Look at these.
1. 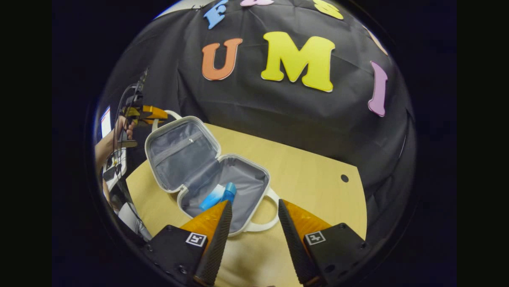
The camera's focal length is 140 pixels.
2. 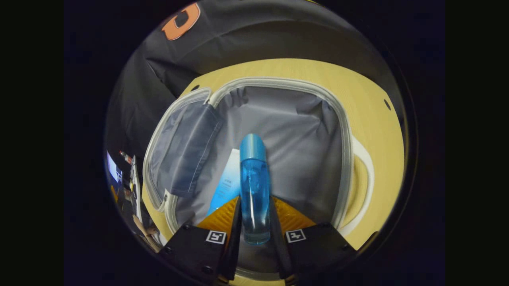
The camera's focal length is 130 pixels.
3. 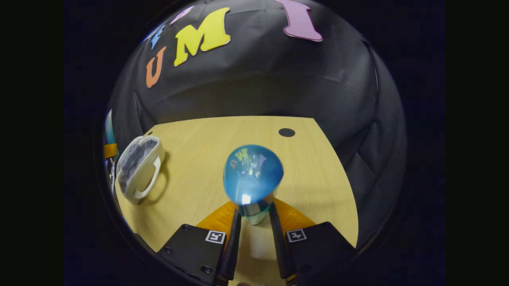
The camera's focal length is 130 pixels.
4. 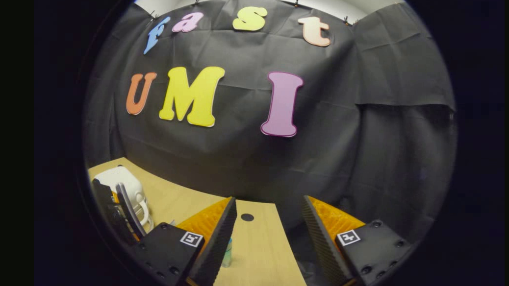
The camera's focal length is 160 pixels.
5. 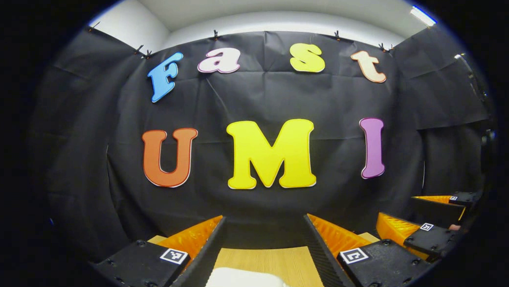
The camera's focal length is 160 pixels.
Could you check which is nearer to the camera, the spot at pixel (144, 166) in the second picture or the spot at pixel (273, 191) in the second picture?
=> the spot at pixel (273, 191) in the second picture
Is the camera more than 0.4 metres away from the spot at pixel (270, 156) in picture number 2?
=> no
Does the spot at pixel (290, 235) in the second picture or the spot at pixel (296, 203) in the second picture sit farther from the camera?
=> the spot at pixel (296, 203) in the second picture
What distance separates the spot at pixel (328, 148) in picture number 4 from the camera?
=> 0.760 metres
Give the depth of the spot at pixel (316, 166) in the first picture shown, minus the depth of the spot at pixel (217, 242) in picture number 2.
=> 0.521 metres
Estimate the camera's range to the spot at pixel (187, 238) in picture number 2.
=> 0.061 metres
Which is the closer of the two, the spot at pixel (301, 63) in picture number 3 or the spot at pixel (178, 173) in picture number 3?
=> the spot at pixel (178, 173) in picture number 3
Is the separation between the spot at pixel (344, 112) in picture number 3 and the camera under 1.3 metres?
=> yes
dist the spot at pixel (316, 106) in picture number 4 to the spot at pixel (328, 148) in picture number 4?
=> 0.249 metres
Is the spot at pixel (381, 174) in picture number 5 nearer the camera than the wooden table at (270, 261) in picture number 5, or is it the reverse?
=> the wooden table at (270, 261) in picture number 5
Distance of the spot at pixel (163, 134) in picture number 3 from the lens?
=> 0.505 metres
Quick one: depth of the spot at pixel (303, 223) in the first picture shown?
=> 0.088 metres
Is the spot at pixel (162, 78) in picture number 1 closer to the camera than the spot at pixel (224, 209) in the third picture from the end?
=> no
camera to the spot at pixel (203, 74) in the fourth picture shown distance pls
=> 0.696 metres
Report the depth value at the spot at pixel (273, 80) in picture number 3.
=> 0.469 metres
